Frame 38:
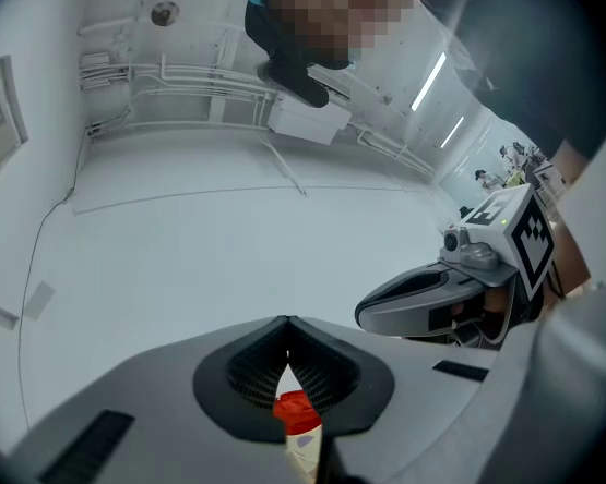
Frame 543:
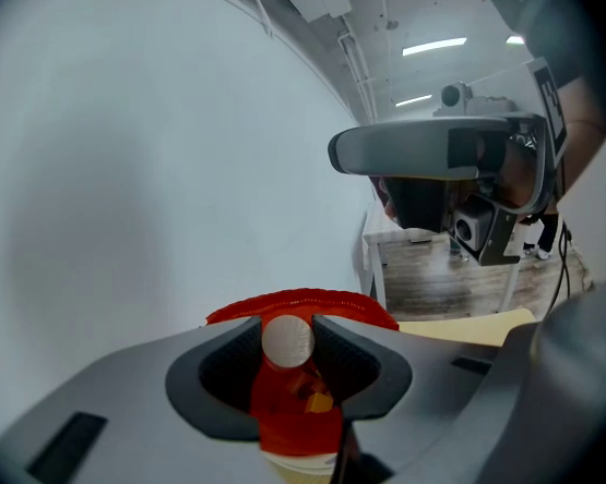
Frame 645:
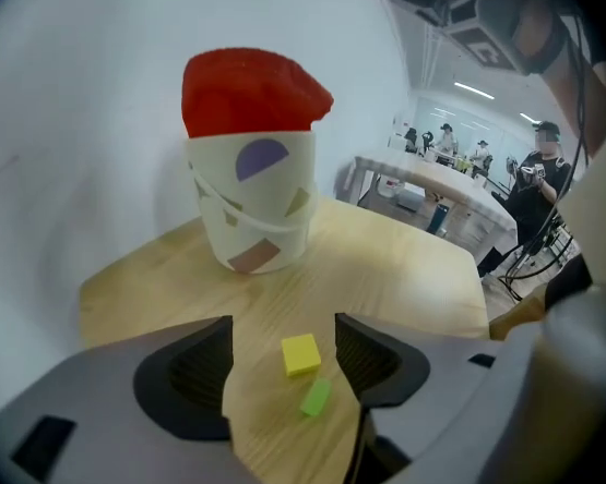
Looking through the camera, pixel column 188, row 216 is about 333 mm away.
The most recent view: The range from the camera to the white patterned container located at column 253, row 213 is 174 mm.
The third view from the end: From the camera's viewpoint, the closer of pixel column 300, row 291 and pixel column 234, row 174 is pixel column 300, row 291.
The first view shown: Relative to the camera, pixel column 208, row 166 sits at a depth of 1064 mm.
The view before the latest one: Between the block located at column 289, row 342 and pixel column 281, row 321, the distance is 16 mm.
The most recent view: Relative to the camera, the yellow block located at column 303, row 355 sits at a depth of 132 mm.
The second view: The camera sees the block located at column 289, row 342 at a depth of 100 mm.
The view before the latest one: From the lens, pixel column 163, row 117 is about 185 mm away.
